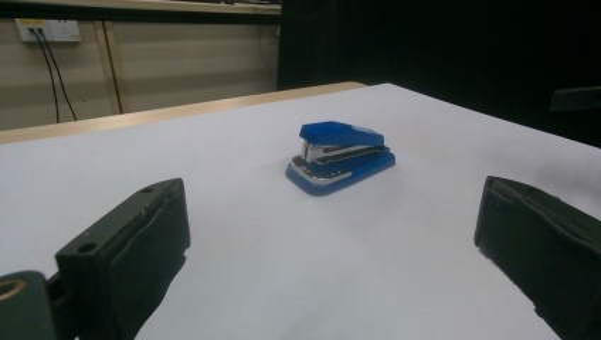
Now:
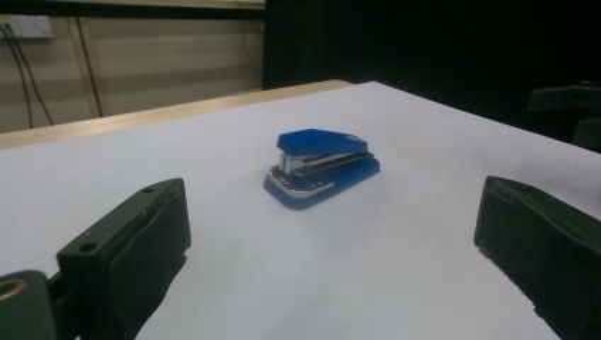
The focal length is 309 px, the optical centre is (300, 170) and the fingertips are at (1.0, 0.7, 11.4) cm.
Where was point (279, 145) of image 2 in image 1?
[302, 134]
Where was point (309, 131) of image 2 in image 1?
[330, 123]
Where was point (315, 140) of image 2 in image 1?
[335, 131]
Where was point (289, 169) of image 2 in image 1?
[311, 158]
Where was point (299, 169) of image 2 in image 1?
[320, 158]
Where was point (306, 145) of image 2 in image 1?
[327, 135]
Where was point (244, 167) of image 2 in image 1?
[265, 158]
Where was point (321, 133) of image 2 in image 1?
[340, 126]
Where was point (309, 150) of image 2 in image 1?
[330, 140]
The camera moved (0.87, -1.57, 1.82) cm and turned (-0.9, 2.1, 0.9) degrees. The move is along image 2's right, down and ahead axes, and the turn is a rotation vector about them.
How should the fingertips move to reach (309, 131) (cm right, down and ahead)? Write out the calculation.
Match in image 1: (330, 123)
Lens distortion: small
With the camera's turn undone = (330, 123) rotated by (0.9, -2.1, -0.9) degrees = (318, 118)
Shift in y = 118 − 131 = -13 px
Pixels from centre = 118 − 170 = -52 px
Depth = (focal length × move down − pixels from centre × move ahead) ÷ shift = (309 × (-1.57) − (-52) × 1.82) ÷ (-13) = (-485.13 − (-94.64)) ÷ (-13) = -390.49 ÷ (-13) = 30.0 cm
Right of the camera = (x − centre x) × depth ÷ focal length = (309 − 300) × 30.0 ÷ 309 = 0.9 cm
Down from the camera = (y − centre y) × depth ÷ focal length = (131 − 170) × 30.0 ÷ 309 = -3.8 cm
Offset = (right, down, depth) − fingertips = (0.9, -3.8, 30.0) − (1.0, 0.7, 11.4) = (-0.1, -4.5, 18.6) cm
Is that point where the fingertips would close? no
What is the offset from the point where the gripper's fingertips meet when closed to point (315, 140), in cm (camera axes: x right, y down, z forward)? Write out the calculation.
Match in image 1: (335, 131)
Lens distortion: small, but there's too little parallax to triangulate reliably
Depth by eye ≈ 28.2 cm
Right of the camera = (x − centre x) × depth ÷ focal length = (315 − 300) × 28.2 ÷ 309 = 1.4 cm
Down from the camera = (y − centre y) × depth ÷ focal length = (140 − 170) × 28.2 ÷ 309 = -2.7 cm
Offset = (right, down, depth) − fingertips = (1.4, -2.7, 28.2) − (1.0, 0.7, 11.4) = (0.4, -3.4, 16.8) cm
Is that point where the fingertips would close? no
